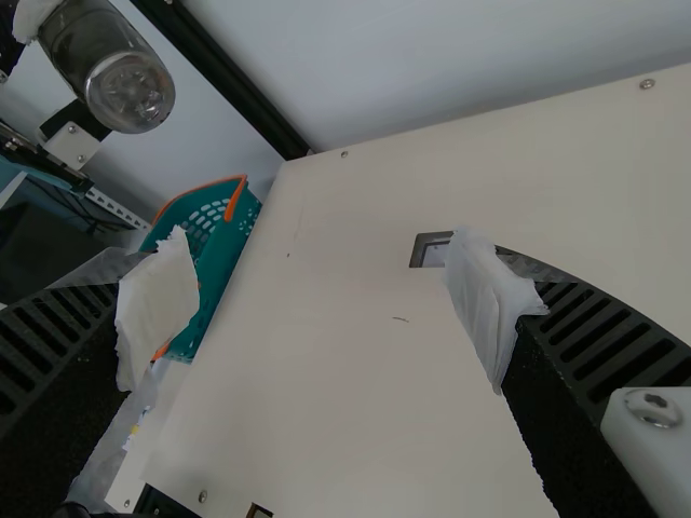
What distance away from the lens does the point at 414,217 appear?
1.881 feet

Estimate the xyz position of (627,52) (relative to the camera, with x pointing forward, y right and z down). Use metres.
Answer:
(0.504, 0.339, -0.248)

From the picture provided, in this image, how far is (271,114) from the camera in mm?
783

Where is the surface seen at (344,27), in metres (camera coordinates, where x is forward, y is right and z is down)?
(0.600, -0.002, -0.330)

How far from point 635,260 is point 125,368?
43.0cm

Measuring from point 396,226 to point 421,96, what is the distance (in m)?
0.229

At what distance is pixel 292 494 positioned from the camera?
47.0 centimetres

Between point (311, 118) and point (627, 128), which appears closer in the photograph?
point (627, 128)

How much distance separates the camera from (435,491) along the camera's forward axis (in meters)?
0.387

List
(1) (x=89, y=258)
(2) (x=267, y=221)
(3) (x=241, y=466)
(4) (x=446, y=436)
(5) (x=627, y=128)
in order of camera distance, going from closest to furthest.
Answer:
(4) (x=446, y=436)
(5) (x=627, y=128)
(3) (x=241, y=466)
(2) (x=267, y=221)
(1) (x=89, y=258)

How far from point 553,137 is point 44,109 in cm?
118.7

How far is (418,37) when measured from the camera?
0.577m

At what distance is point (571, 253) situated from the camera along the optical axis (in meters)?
0.424

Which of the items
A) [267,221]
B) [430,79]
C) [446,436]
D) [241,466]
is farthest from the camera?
[267,221]

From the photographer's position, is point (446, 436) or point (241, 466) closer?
point (446, 436)

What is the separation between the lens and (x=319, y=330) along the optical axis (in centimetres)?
57.2

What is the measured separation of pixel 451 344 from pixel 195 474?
39.2cm

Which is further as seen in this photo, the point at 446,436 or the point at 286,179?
the point at 286,179

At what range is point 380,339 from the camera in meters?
0.507

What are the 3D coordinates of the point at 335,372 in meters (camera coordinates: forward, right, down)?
(0.521, -0.013, 0.140)

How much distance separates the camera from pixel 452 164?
58.1cm

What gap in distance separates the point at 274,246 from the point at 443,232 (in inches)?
12.41

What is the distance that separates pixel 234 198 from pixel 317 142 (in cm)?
19.9
